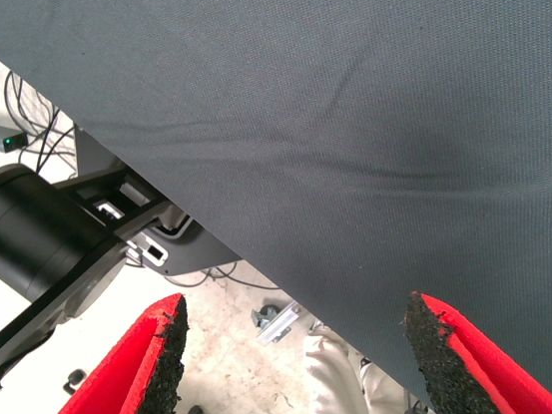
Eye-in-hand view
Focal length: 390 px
Input: Would you say pixel (524,335) is behind pixel (103,274), depth-wise, from the camera's view?
Output: no
Input: Would you say pixel (33,76) is behind pixel (264,395), depth-wise, from the camera's view?
Output: no
Input: Would you say pixel (4,169) is behind pixel (276,182), depth-wise, from the camera's view?
Output: yes
Input: Could you tell me how far apart pixel (276,182) and pixel (103,274) really are?
Output: Looks like 356 mm.
Input: From this vantage point, how far off is pixel (135,189)?
Output: 747 mm.
Input: How distant is pixel (135,189) from pixel (264,395)?
Output: Close to 1240 mm.
Input: Length of the straight line joining pixel (524,335) and pixel (33,76)?
Output: ~255 mm
